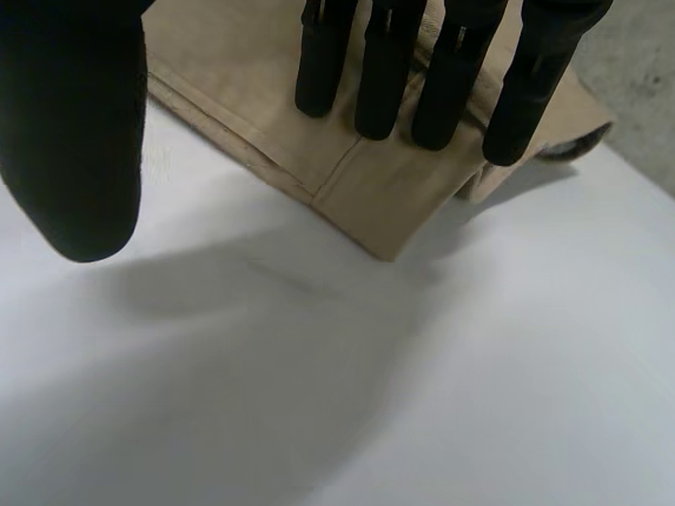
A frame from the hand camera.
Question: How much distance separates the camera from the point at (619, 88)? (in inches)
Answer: Roughly 18.4 inches from the viewpoint.

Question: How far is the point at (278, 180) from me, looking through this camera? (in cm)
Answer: Around 20.0 centimetres.

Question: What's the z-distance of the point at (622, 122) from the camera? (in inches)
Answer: It's 18.9 inches away.

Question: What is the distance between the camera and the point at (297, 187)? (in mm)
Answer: I'd say 199 millimetres.

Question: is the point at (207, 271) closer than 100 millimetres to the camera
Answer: no

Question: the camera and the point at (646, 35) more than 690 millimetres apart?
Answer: no

